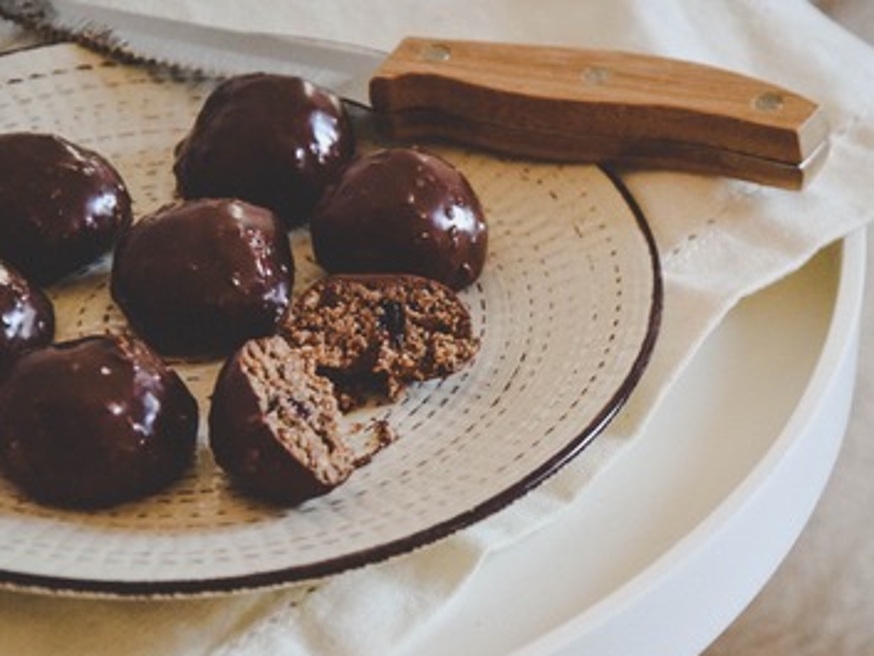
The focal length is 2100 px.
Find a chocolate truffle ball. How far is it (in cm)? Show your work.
Position in the image: (204, 276)
Edge pixels: (112, 295), (290, 258)
Size in the image = sqrt((290 - 112)**2 + (295 - 258)**2) = 182 px
True size ~ 4.1 cm
Depth = focal length * true size / size in the image = 2100 * 4.1 / 182 = 47.3 cm
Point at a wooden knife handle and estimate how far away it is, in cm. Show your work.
Position in the image: (597, 107)
Edge pixels: (375, 82), (825, 137)
Size in the image = sqrt((825 - 375)**2 + (137 - 82)**2) = 453 px
True size ~ 11.1 cm
Depth = focal length * true size / size in the image = 2100 * 11.1 / 453 = 51.5 cm
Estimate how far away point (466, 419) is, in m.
0.452
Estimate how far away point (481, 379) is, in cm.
46.4
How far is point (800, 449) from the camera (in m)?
0.440
